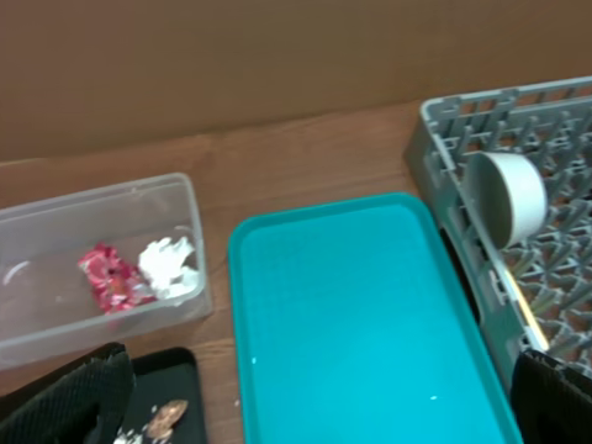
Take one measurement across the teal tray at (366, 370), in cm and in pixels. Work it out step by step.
Physical size ≈ 30.6 cm
Edge pixels: (235, 338), (471, 316)
Size in the image = √((471 − 235)² + (338 − 316)²) = 237 px
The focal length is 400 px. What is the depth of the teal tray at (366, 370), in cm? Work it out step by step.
Depth = focal length × physical size ÷ size in the image = 400 × 30.6 ÷ 237 = 51.6 cm
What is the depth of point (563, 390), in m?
0.077
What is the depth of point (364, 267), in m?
0.569
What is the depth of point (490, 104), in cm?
64.9
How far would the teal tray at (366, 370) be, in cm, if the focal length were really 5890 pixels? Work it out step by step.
Depth = focal length × physical size ÷ size in the image = 5890 × 30.6 ÷ 237 = 760.5 cm
